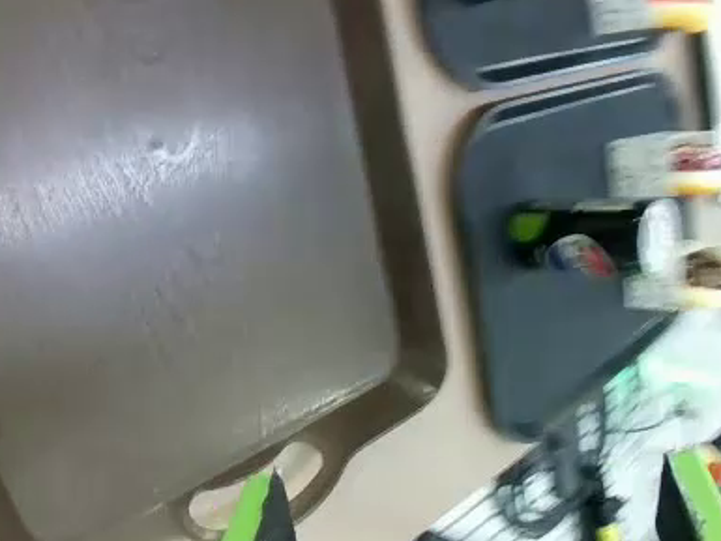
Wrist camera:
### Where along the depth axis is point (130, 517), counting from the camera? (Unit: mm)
325 millimetres

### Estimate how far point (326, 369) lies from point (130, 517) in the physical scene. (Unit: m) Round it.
0.14 metres

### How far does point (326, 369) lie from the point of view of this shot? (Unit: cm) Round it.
40 centimetres

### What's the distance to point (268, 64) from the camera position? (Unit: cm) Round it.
35 centimetres

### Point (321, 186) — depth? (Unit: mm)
384 millimetres

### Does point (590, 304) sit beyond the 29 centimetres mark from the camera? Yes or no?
Yes

